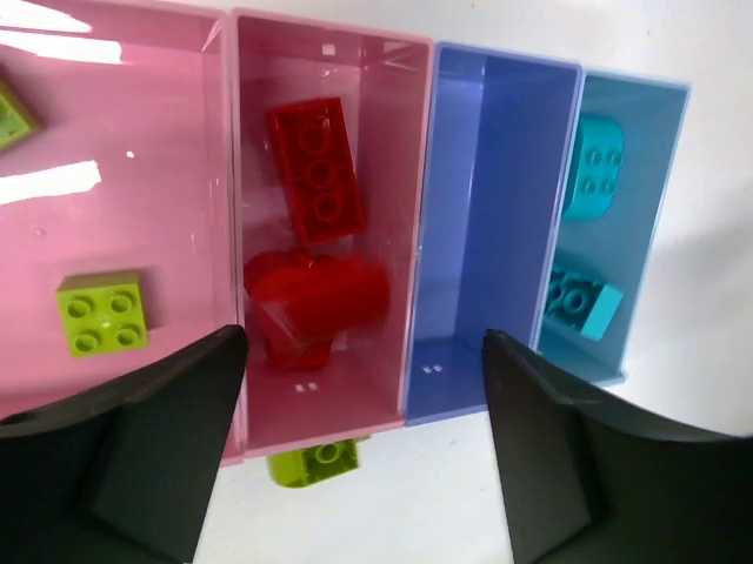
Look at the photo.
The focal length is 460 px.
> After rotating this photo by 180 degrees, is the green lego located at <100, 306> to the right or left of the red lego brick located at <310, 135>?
right
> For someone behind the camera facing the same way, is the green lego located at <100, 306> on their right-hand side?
no
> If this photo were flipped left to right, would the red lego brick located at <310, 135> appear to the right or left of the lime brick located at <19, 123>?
left
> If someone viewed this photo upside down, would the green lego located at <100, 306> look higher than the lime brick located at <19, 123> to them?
yes
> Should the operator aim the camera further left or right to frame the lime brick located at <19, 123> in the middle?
left
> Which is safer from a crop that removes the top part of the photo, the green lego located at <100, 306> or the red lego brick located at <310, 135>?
the green lego
